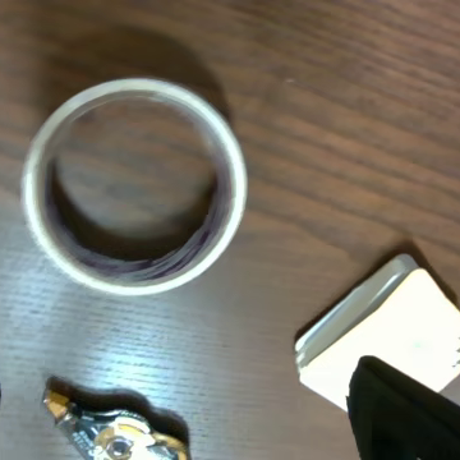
- How much does the wrist need to advance for the fingertips to be even with the small yellow spiral-bound notebook at (395, 321), in cm? Round it.
- approximately 10 cm
- Quick one: fingertip distance to the white tape roll at (111, 275), in cm? Round it.
- approximately 9 cm
- To grab the small yellow spiral-bound notebook at (395, 321), do I steer left or right?
- right
